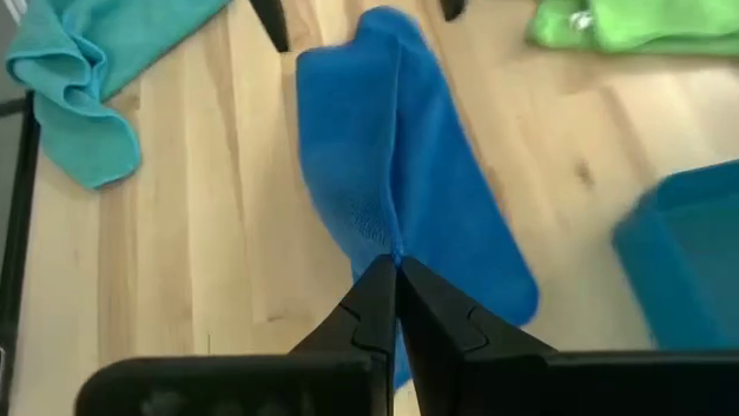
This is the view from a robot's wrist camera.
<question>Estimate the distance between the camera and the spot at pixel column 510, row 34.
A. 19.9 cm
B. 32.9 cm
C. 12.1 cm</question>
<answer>B</answer>
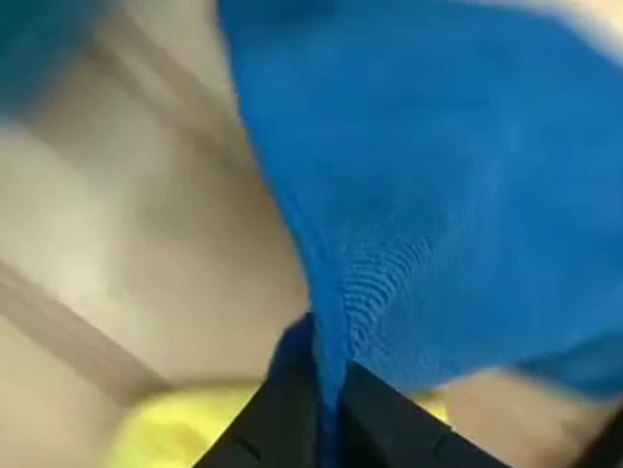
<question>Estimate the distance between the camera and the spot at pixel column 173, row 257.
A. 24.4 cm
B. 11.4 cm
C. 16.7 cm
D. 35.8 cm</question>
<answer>A</answer>
